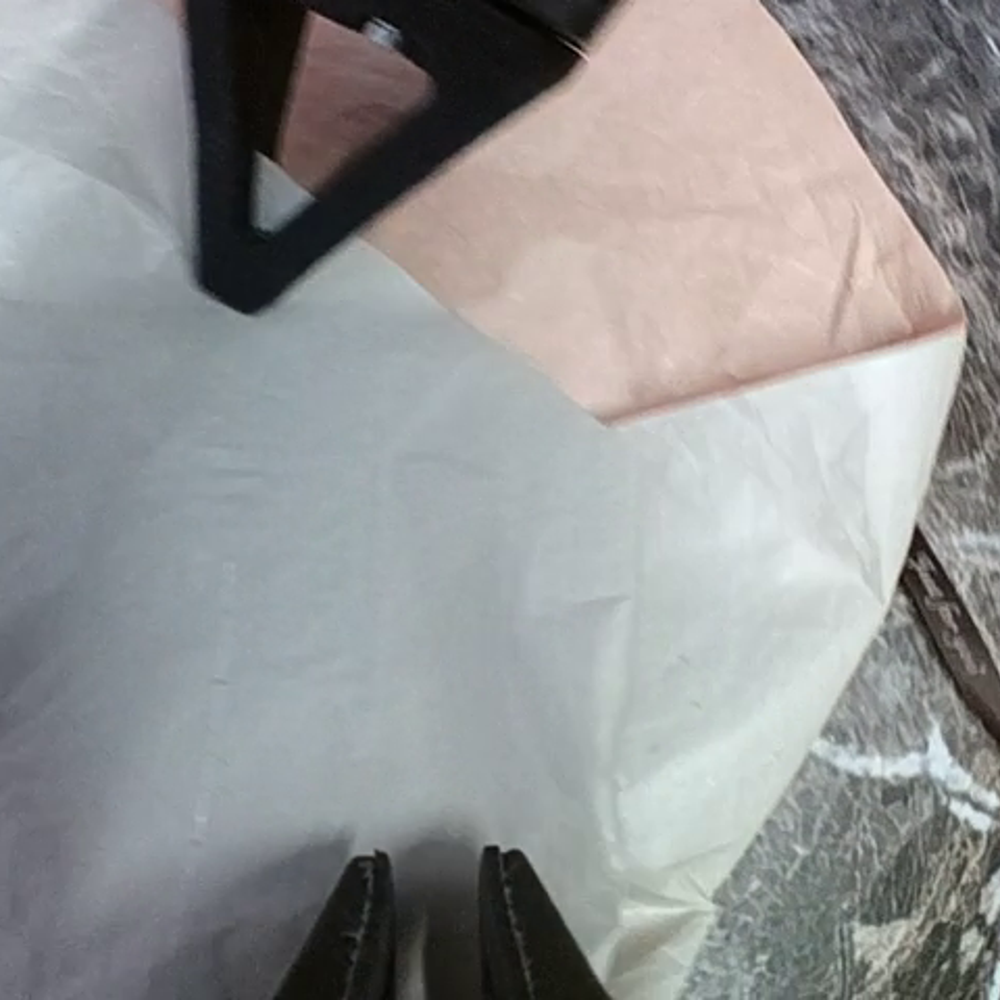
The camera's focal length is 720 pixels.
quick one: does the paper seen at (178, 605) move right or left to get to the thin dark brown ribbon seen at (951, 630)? Right.
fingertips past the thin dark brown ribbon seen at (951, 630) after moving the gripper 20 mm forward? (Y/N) N.
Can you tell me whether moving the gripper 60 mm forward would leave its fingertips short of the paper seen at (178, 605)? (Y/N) N.
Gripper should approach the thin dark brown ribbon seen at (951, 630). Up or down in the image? Up.
